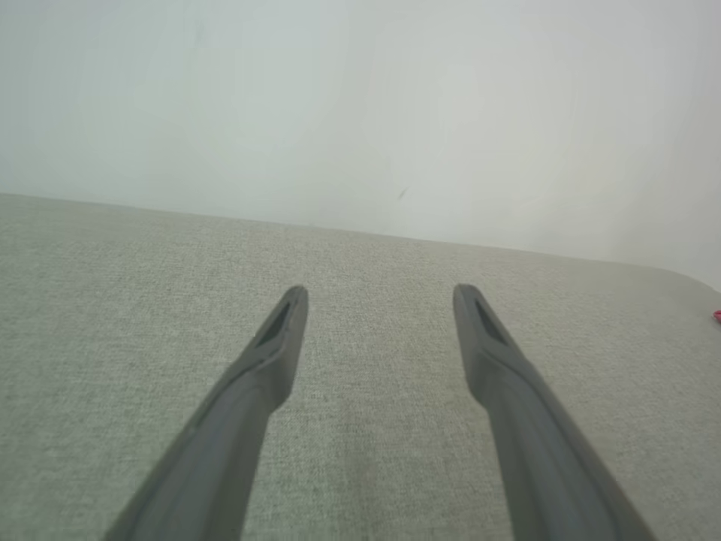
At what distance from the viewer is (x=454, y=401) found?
0.184 m

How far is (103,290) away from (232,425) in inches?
7.11

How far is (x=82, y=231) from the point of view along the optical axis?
260mm

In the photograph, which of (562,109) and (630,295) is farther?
(562,109)

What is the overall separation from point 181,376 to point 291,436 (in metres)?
0.058

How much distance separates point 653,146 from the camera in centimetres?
58.5

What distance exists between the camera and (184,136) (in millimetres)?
442

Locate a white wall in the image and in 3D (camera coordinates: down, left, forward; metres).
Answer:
(376, 106), at (-0.210, -0.022, 0.471)

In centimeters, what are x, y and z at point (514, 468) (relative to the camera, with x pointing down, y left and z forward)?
(3.7, -2.9, 6.4)

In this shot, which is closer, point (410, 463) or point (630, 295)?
point (410, 463)

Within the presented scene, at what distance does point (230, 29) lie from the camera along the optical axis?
40.1 centimetres

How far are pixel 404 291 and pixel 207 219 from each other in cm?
19.2

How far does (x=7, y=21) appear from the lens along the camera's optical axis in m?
0.355

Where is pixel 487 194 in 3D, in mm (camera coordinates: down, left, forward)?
(-119, -200, 567)

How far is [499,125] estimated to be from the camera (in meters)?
0.515

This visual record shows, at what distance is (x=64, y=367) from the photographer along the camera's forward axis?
15.5 cm

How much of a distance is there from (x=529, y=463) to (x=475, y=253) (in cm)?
35.2

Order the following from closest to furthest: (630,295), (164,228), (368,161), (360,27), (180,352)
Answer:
(180,352) < (164,228) < (630,295) < (360,27) < (368,161)
